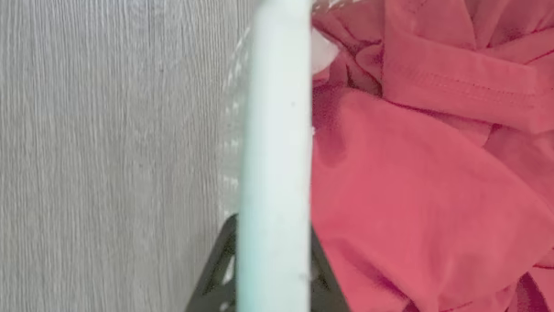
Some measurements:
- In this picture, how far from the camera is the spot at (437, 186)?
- roughly 7.1 in
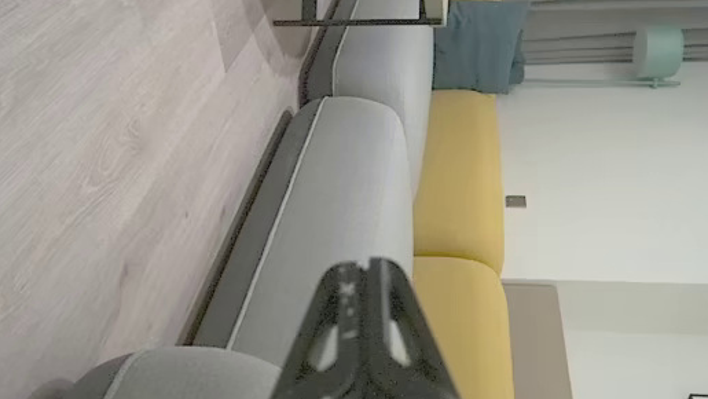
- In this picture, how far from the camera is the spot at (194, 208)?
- roughly 51.4 in
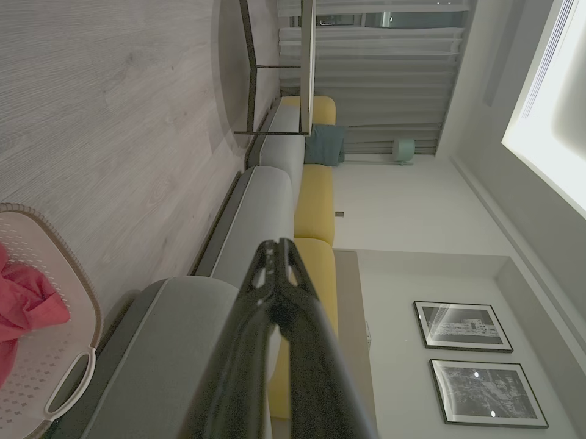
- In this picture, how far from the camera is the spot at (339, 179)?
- roughly 155.6 in
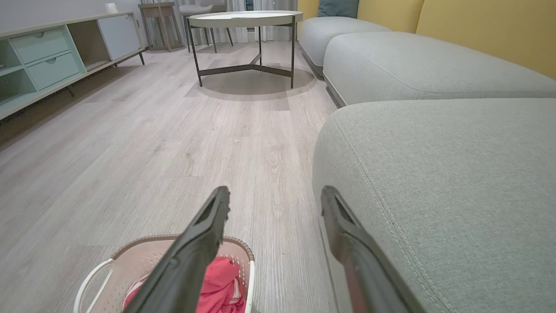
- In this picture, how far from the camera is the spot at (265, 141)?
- roughly 43.6 in
